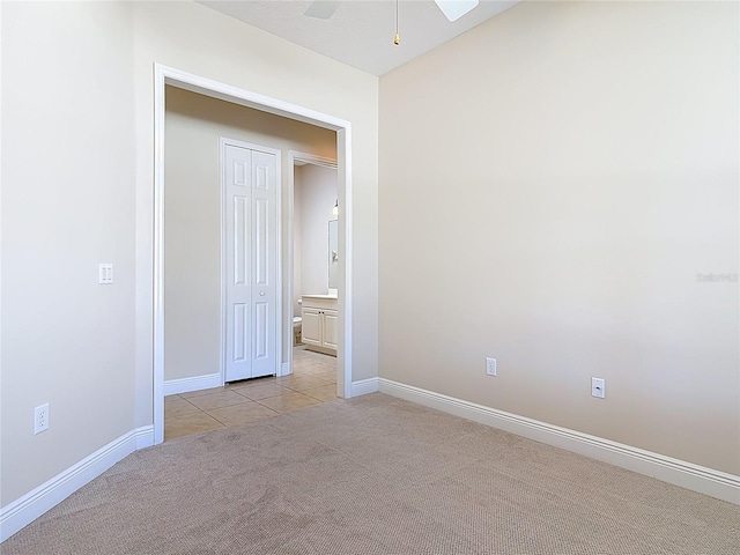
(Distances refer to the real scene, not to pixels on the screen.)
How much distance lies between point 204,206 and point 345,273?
5.16ft

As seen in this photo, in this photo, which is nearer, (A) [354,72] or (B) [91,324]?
(B) [91,324]

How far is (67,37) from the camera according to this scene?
2066 mm

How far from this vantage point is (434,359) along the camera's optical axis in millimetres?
3510

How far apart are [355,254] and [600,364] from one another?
211 centimetres

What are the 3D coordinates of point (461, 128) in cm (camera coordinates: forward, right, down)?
(330, 70, -113)

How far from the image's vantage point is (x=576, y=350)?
2623mm

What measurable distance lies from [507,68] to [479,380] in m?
2.21

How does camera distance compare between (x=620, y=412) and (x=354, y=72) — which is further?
(x=354, y=72)

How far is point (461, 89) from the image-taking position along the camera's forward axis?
330cm

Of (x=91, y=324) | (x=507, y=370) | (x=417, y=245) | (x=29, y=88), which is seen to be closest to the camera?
(x=29, y=88)

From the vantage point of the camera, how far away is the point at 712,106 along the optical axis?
6.95 ft

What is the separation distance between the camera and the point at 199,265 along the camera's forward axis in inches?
164

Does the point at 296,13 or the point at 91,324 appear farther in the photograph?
the point at 296,13

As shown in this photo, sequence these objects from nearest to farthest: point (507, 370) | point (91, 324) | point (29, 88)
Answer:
point (29, 88) < point (91, 324) < point (507, 370)

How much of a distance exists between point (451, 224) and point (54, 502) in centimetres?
287

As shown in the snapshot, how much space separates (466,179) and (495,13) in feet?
3.73

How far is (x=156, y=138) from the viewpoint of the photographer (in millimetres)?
2707

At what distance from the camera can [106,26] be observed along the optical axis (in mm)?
2363

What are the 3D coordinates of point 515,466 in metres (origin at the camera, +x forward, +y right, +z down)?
(2.42, 0.81, 1.05)

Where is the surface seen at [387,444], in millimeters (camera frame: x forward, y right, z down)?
(2740, 113, 1052)

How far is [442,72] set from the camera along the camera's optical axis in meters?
3.45

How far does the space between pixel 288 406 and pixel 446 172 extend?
2280 millimetres
